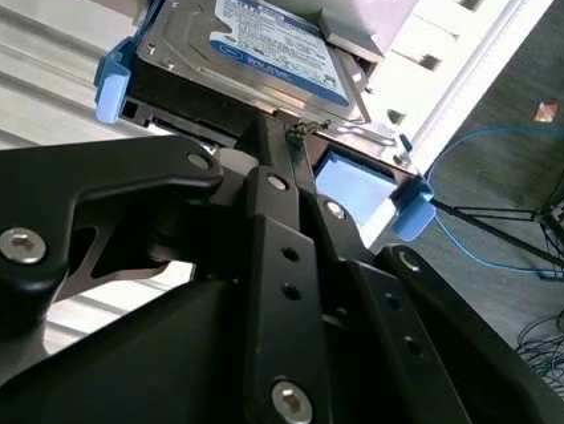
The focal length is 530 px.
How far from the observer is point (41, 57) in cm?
30.0

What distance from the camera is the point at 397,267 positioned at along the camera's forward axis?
0.12 m

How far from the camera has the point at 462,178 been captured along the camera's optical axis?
134.5 centimetres

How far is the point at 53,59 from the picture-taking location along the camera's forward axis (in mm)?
301

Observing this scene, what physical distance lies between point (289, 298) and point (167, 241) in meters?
0.04

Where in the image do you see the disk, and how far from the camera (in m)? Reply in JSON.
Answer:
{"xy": [259, 44], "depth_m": 0.210}

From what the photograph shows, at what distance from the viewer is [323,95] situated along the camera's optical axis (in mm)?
198

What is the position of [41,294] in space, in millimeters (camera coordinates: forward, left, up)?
(68, 32, -11)

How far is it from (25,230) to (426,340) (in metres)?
0.07

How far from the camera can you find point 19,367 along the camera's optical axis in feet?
0.22

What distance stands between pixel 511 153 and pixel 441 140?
106.5 cm

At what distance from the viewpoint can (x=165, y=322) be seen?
0.08 metres

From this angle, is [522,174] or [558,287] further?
[558,287]

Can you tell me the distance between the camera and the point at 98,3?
28.0cm

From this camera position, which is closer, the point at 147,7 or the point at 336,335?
the point at 336,335

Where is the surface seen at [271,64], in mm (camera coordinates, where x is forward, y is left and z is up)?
(198, 4, 56)

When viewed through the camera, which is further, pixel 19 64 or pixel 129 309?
pixel 129 309

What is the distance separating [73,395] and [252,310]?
0.089ft
